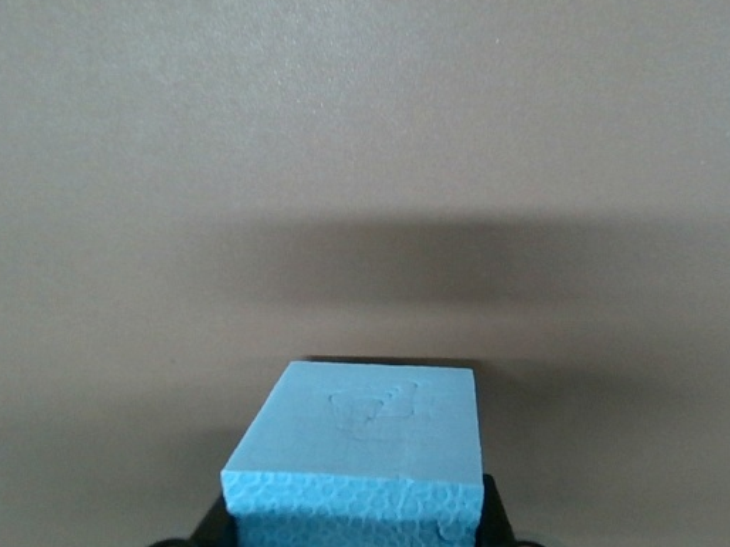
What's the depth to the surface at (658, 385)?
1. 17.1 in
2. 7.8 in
2.
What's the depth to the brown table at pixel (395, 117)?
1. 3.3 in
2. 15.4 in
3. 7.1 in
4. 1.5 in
3.
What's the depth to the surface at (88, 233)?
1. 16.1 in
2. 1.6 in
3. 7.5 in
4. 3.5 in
3.
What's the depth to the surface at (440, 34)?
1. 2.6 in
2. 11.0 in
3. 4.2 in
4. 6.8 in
4.
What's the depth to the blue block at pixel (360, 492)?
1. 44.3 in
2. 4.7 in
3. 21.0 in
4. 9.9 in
2.
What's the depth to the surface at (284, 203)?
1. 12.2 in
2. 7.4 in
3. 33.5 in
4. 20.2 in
2.
